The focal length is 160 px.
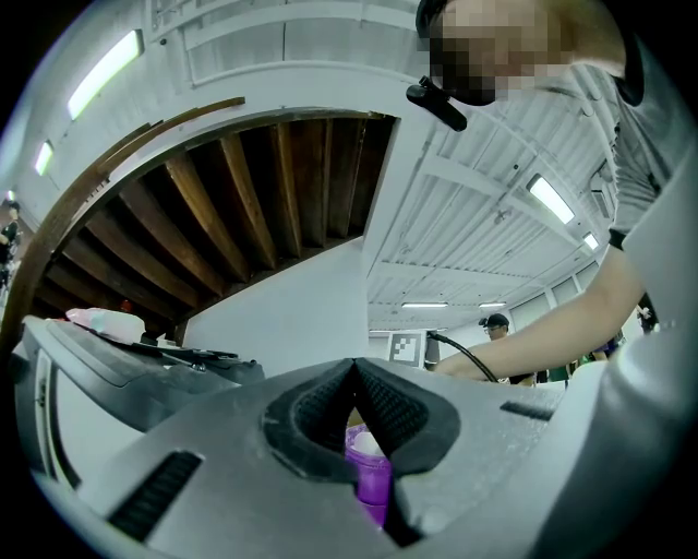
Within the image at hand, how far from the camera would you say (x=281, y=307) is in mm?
1429

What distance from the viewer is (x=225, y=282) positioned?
1.32m

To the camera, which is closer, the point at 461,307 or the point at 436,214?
the point at 436,214

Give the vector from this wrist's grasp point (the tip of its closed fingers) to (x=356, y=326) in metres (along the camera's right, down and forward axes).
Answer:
(0.037, 0.417, 1.401)

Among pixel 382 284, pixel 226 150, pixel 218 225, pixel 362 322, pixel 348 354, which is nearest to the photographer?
pixel 226 150

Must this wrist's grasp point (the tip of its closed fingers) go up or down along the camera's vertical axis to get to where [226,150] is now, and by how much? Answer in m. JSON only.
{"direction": "up", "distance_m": 0.646}

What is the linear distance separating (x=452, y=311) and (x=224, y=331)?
6.07 meters

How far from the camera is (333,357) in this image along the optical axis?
1336 mm

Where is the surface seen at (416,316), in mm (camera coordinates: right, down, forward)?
(2259, 1361, 5442)

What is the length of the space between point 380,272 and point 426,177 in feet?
5.60

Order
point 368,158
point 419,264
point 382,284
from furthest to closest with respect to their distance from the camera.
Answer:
point 382,284 → point 419,264 → point 368,158

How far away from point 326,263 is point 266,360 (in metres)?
1.09

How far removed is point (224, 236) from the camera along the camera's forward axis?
95.8 cm

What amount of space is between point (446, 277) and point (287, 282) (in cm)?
289.4

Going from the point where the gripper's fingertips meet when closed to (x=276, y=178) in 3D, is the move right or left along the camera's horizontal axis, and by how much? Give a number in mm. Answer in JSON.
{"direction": "left", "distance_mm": 460}

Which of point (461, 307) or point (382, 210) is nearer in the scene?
point (382, 210)

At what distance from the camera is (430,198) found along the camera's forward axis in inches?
61.03

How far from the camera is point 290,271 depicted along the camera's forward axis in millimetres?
1587

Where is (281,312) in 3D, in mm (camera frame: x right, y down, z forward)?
(-629, 324, 1410)

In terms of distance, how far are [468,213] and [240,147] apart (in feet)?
7.43

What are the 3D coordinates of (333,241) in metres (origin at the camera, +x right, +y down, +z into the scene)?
(-0.196, -0.383, 1.750)

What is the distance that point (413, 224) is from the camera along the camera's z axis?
189.9 cm

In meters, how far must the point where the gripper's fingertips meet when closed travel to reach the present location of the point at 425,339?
0.17

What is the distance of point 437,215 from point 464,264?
1517 millimetres

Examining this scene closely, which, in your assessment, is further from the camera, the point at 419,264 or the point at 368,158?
the point at 419,264

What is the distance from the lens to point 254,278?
144.2 centimetres

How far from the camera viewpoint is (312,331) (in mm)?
1398
